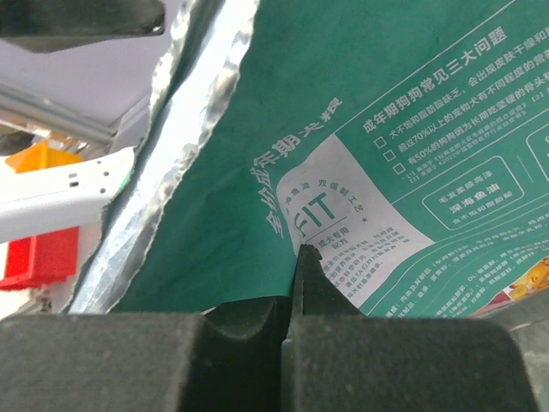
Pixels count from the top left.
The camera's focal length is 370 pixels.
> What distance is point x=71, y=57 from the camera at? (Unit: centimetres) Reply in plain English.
Point x=71, y=57 has a depth from the camera of 61.0 cm.
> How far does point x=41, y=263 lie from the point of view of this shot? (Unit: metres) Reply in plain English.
Along the camera's viewing axis, point x=41, y=263 is 0.666 m out.
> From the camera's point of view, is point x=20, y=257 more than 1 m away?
no
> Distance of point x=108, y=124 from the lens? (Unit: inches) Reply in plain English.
Point x=108, y=124 appears at a camera distance of 29.5 in.
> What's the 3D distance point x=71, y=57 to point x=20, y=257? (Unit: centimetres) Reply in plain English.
Measured in 3D, the distance from point x=71, y=57 to point x=20, y=257 is 39.2 cm.
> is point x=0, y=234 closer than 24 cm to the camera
no
